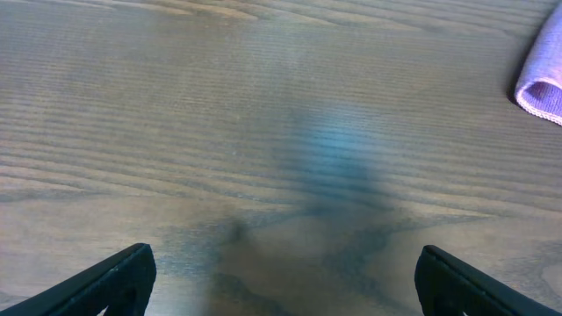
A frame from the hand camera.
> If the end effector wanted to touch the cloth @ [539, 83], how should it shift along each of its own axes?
Right by 21.8 centimeters, up by 2.4 centimeters and forward by 17.2 centimeters
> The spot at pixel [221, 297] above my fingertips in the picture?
No
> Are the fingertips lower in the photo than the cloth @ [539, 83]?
Yes
